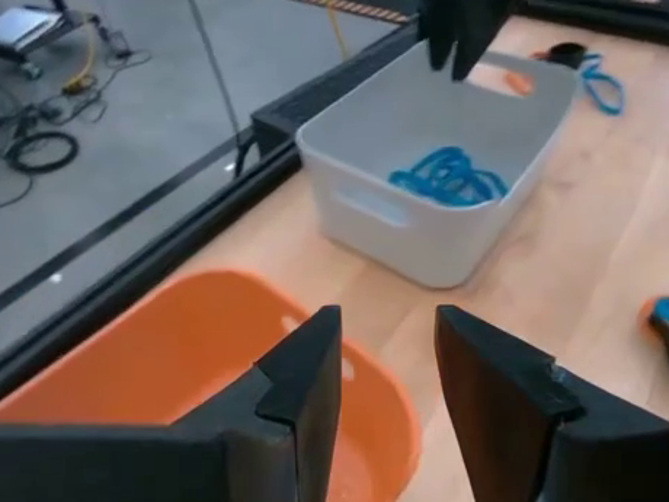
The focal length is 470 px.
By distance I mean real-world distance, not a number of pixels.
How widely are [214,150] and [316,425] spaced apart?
6.605 feet

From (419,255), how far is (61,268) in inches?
62.39

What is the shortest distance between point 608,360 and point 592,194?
0.16 meters

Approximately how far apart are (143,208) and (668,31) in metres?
1.63

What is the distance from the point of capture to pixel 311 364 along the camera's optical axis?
7.5 cm

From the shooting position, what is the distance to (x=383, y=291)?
1.056 ft

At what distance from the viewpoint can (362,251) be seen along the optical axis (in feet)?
1.11

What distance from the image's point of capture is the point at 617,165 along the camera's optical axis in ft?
1.30

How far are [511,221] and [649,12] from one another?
1.413 feet

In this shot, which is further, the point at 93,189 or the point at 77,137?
the point at 77,137

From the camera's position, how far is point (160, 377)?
0.25m

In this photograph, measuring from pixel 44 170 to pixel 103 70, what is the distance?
883 millimetres

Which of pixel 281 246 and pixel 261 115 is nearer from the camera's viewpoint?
pixel 281 246

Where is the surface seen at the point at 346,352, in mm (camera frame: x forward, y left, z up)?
(209, -6, -45)

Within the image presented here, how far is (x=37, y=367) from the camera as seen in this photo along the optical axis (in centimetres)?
29.0

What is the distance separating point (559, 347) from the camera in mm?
283

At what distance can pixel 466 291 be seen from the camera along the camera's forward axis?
1.040ft

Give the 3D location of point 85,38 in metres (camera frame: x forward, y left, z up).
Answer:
(2.846, 1.499, 1.276)

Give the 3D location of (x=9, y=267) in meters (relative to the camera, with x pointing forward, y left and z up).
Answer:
(1.588, 1.087, -0.054)

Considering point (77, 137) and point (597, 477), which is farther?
point (77, 137)

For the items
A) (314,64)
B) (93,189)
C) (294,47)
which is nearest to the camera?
(93,189)

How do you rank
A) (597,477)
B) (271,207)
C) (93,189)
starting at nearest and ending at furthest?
(597,477)
(271,207)
(93,189)

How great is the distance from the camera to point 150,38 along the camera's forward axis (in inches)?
110.15
